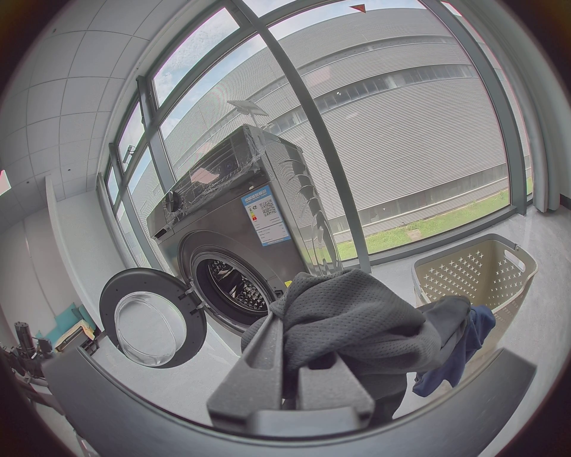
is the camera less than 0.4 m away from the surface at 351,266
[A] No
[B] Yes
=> A
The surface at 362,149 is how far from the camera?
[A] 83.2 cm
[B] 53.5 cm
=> A
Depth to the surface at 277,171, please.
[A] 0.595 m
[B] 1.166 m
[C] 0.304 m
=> C
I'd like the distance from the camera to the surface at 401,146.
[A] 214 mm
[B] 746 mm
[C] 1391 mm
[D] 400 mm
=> B
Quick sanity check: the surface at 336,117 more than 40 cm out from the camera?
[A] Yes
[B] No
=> A
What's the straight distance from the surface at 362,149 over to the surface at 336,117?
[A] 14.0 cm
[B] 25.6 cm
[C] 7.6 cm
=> B
